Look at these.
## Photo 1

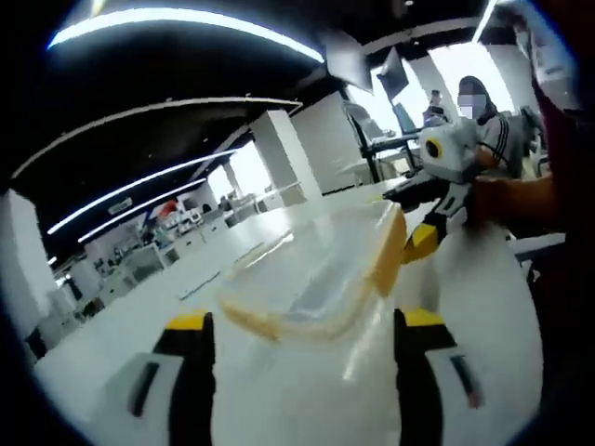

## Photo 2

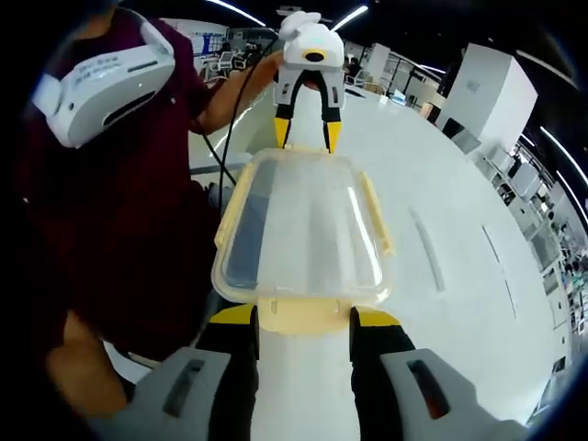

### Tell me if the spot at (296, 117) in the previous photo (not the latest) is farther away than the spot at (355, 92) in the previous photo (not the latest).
yes

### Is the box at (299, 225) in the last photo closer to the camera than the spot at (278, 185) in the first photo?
yes

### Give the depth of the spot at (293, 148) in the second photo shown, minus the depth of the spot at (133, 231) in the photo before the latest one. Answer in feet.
-15.4 feet

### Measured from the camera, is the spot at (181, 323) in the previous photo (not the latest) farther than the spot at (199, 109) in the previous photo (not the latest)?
no

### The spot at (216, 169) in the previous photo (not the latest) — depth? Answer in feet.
about 19.6 feet

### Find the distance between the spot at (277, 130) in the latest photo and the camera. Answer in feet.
about 0.8 feet

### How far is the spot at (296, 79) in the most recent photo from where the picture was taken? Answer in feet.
about 0.8 feet

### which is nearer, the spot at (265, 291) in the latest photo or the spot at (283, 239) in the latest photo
the spot at (265, 291) in the latest photo

